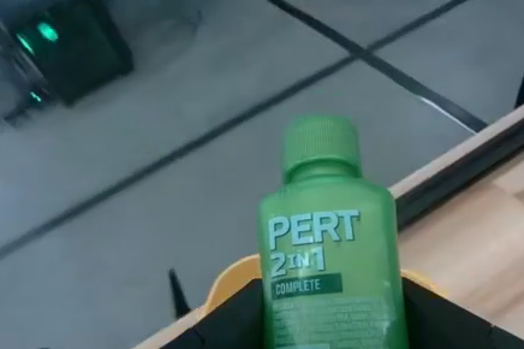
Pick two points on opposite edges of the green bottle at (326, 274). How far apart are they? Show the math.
Actual span: about 3.2 cm
Edge pixels: (263, 276), (399, 273)
Span in pixels = sqrt((399 - 263)^2 + (276 - 273)^2) = 136 px
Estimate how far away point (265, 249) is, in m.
0.098
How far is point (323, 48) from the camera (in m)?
2.191
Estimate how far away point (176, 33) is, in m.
2.692
